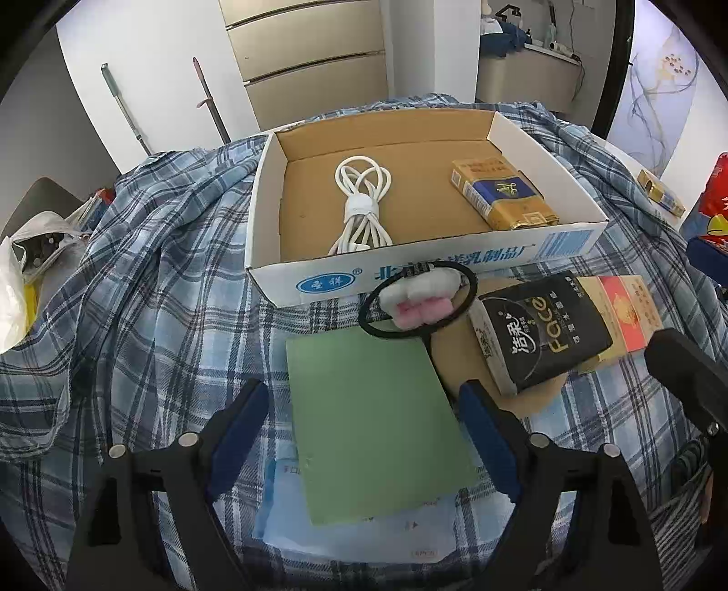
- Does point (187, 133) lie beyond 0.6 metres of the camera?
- Yes.
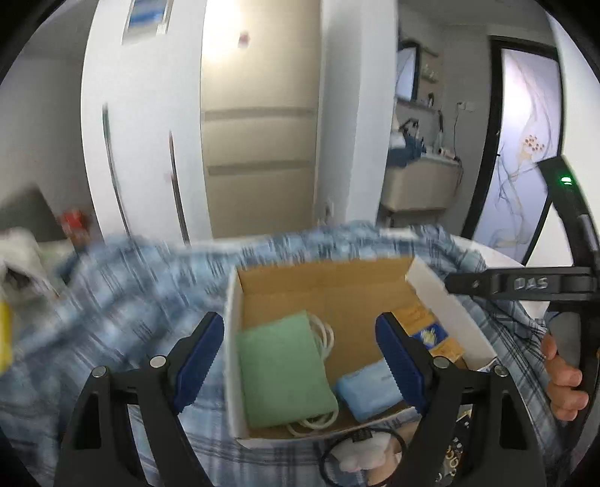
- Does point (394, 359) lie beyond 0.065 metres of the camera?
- Yes.
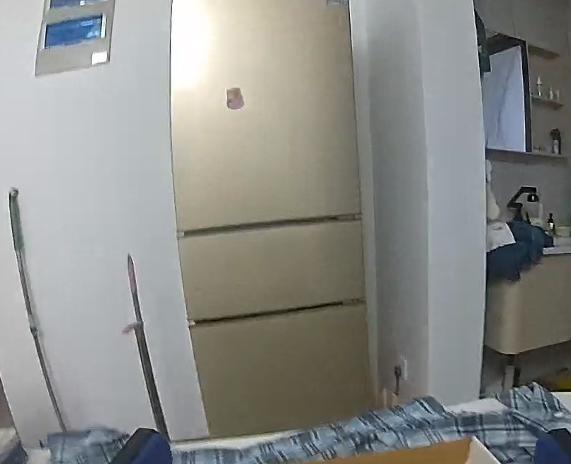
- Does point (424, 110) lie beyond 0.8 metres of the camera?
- Yes.
